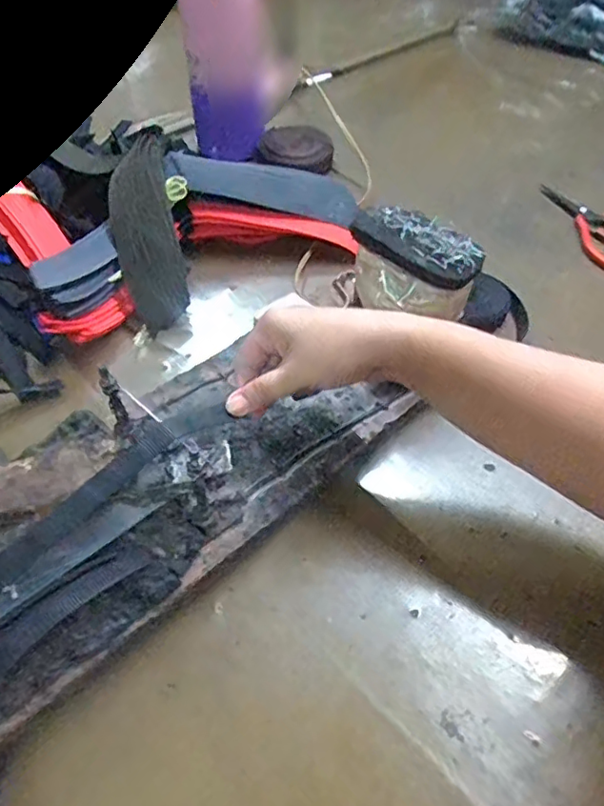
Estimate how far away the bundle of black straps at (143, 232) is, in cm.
53.8
